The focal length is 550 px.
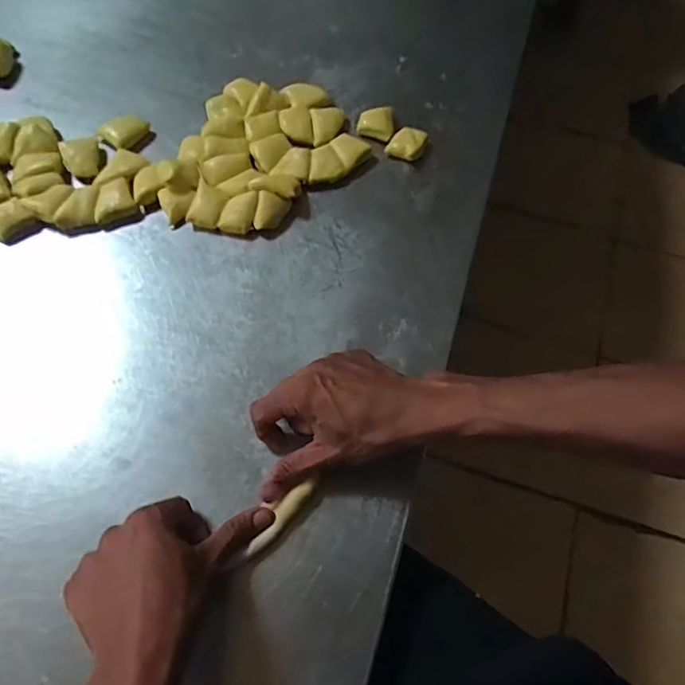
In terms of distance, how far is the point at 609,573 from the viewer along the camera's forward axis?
1.17 meters

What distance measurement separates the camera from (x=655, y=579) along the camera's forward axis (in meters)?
1.16

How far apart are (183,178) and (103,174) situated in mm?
85

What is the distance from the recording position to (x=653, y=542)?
1191 millimetres

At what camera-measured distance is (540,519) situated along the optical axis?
125.4cm

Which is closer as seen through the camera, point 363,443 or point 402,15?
point 363,443

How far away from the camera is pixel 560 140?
1.96 metres

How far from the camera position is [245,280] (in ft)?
1.73

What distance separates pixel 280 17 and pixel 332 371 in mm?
510

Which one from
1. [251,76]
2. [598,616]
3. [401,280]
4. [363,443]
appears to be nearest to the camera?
[363,443]

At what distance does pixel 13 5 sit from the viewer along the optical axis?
0.69m

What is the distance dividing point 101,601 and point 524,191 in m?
2.11

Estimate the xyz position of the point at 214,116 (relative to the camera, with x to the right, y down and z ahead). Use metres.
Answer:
(-0.141, -0.248, 0.601)

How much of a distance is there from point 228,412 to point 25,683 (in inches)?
9.09

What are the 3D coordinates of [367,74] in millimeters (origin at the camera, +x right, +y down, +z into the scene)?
(30, -320, 652)

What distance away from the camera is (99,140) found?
0.59 m

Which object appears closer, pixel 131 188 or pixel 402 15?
pixel 131 188

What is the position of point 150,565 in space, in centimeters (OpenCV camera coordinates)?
(-12.0, 13.8, 34.0)

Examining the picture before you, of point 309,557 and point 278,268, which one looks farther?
point 278,268

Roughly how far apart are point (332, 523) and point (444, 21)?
0.64 metres

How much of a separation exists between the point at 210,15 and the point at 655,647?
140.5 cm

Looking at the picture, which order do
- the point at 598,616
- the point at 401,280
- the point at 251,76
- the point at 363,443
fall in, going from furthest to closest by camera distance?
the point at 598,616 → the point at 251,76 → the point at 401,280 → the point at 363,443

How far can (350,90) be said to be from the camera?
0.64 m
